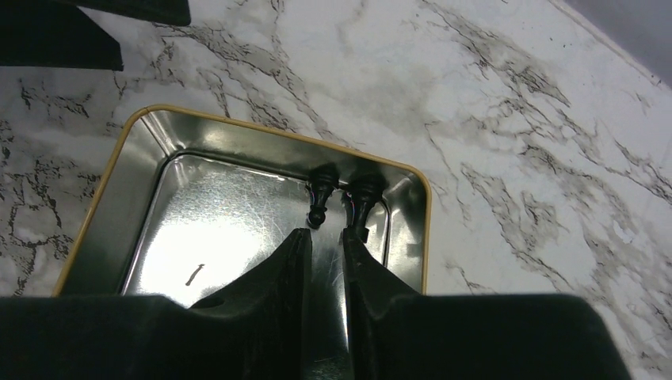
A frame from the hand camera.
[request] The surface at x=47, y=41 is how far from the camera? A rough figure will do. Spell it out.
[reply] Thirteen centimetres
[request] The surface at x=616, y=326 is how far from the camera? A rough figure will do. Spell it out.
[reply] Nineteen centimetres
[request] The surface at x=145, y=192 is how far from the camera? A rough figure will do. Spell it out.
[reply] Fifteen centimetres
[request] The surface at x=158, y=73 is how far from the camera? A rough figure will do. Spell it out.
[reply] Eighteen centimetres
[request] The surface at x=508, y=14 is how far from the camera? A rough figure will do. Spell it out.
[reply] Twenty-four centimetres
